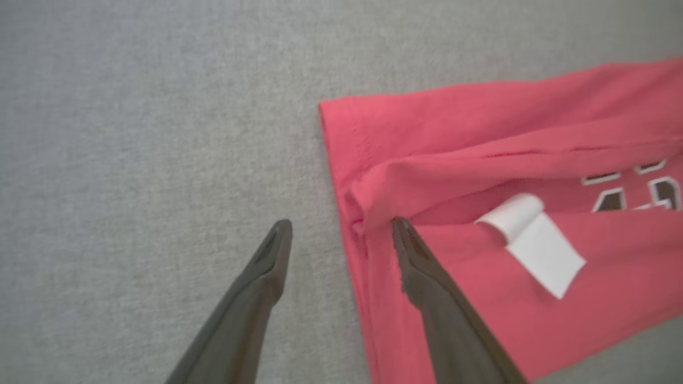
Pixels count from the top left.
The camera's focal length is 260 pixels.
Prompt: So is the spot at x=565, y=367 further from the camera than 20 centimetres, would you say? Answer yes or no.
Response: No.

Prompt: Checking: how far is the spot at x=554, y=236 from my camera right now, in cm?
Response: 12.7 centimetres.

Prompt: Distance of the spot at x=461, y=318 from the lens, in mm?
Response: 64 millimetres.

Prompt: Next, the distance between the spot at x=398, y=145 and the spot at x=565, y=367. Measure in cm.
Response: 14.1 centimetres.

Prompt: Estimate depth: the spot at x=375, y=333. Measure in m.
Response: 0.114 metres.

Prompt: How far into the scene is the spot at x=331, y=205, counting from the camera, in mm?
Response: 123 millimetres.

